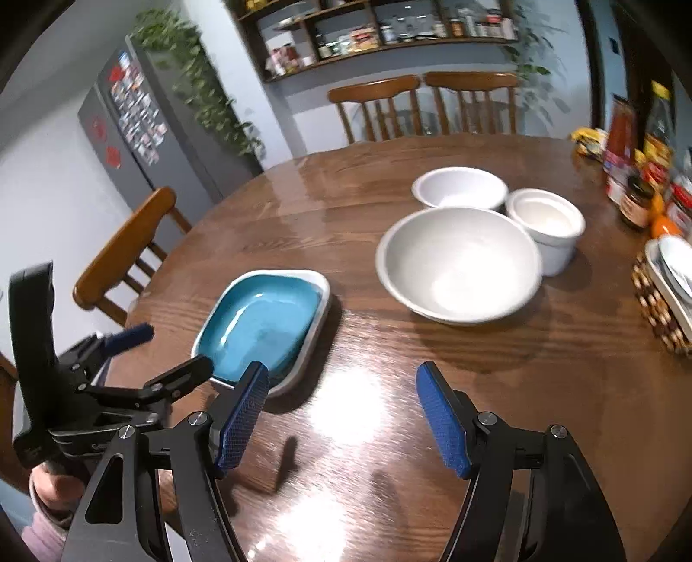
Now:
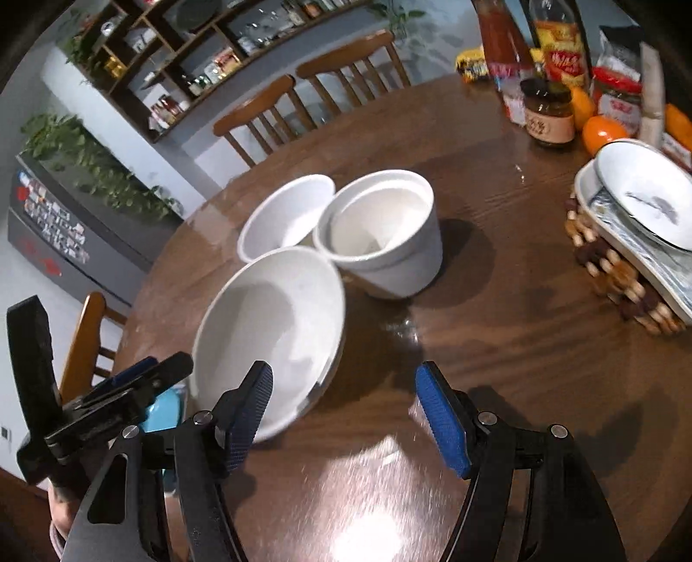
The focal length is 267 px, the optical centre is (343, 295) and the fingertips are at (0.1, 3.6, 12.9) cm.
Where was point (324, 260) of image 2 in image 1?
[518, 226]
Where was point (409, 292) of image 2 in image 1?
[547, 270]
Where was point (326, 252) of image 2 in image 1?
[521, 221]
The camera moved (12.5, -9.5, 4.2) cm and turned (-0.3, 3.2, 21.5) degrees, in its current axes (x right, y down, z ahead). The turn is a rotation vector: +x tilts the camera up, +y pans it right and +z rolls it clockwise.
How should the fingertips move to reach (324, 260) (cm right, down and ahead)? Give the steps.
Match in image 1: (518, 226)
Lens distortion: too large to triangulate
Estimated depth ≈ 16.8 cm
Right of the camera = (x - centre x) · depth / focal length = (324 - 343) · 16.8 / 267 = -1.2 cm
Down from the camera = (y - centre y) · depth / focal length = (260 - 295) · 16.8 / 267 = -2.2 cm
From the fingertips = (right, down, depth) - fingertips = (-1.2, -2.2, 16.8) - (0.1, 3.6, 12.9) = (-1.3, -5.8, 3.9) cm
Between the fingers? no
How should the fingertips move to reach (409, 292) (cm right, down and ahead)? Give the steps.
Match in image 1: (547, 270)
Lens distortion: too large to triangulate
Estimated depth ≈ 18.1 cm
Right of the camera ≈ 4.6 cm
Down from the camera ≈ -0.3 cm
From the fingertips = (right, down, depth) - fingertips = (4.6, -0.3, 18.1) - (0.1, 3.6, 12.9) = (4.5, -3.9, 5.2) cm
Between the fingers? no
